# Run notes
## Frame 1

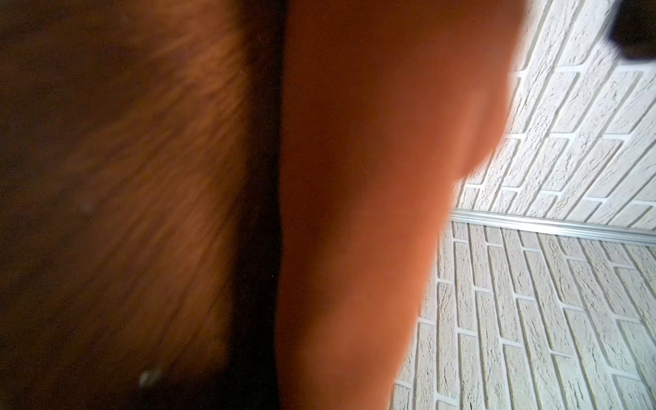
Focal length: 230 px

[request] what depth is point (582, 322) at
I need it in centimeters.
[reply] about 54.0 centimeters
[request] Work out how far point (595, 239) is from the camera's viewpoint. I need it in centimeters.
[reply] about 67.5 centimeters
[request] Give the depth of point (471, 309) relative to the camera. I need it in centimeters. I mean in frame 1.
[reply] about 58.1 centimeters
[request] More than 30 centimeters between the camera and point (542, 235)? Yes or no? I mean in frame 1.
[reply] yes
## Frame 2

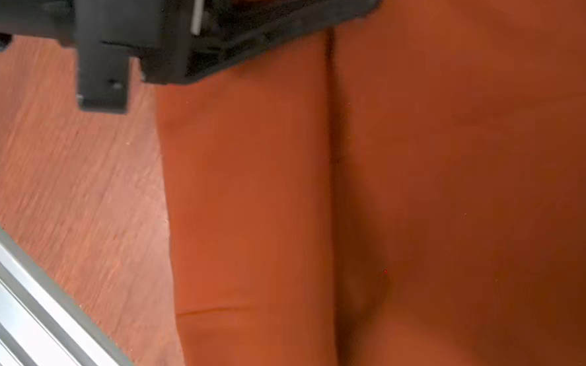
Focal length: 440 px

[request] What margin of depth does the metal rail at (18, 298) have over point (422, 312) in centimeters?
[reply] about 5.8 centimeters
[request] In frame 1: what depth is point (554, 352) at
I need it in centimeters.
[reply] about 51.1 centimeters
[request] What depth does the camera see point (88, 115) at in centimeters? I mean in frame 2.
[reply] about 21.5 centimeters
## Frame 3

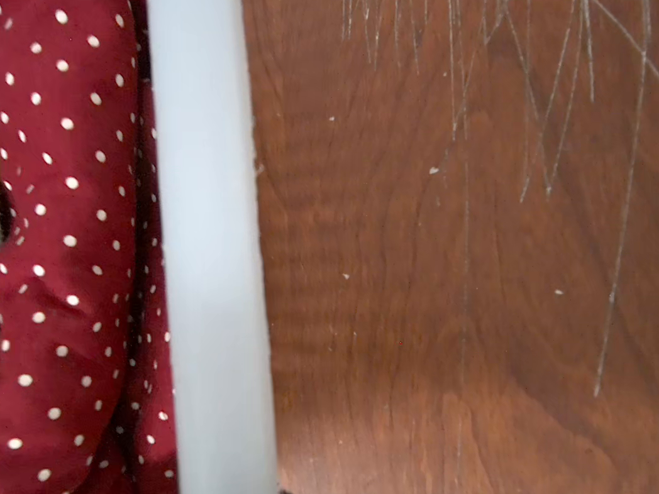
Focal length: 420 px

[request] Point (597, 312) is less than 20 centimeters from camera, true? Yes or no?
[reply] yes
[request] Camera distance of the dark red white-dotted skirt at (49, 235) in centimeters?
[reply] about 12.7 centimeters
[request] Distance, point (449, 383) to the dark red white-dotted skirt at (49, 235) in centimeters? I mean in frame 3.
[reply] about 14.7 centimeters
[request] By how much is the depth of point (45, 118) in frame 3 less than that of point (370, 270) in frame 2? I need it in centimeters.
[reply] 4.7 centimeters
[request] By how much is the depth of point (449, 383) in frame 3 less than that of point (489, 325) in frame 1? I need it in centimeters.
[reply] 39.7 centimeters
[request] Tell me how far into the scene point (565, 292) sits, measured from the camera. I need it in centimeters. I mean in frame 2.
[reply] about 16.4 centimeters
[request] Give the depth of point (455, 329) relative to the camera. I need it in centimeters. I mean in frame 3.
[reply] about 16.0 centimeters
